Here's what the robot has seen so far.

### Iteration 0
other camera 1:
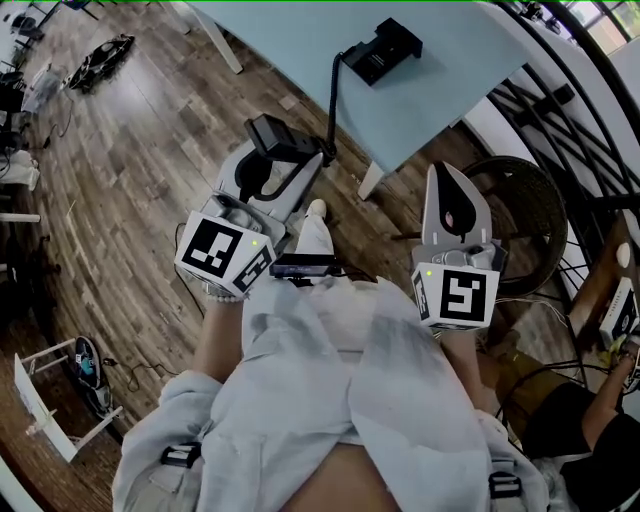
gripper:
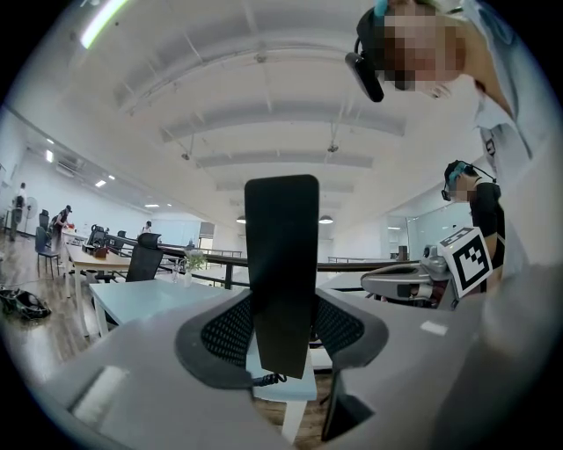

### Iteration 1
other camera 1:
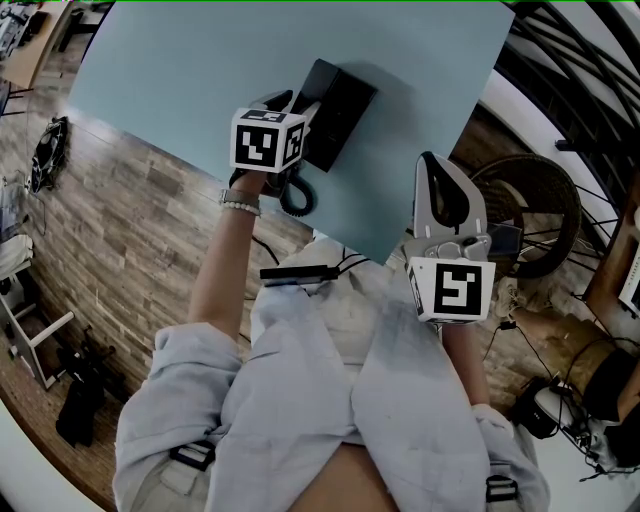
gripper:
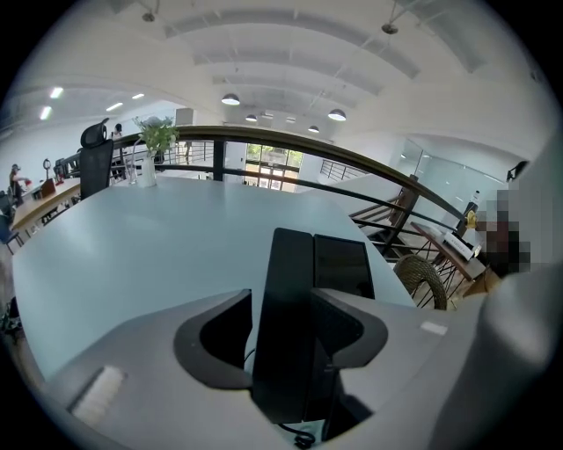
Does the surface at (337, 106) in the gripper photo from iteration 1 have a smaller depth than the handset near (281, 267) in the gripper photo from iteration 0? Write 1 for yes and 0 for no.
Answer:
0
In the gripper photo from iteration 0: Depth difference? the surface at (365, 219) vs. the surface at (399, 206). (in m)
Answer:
1.39m
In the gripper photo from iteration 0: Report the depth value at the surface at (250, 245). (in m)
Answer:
0.10m
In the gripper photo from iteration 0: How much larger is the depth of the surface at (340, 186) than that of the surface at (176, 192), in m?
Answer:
1.39m
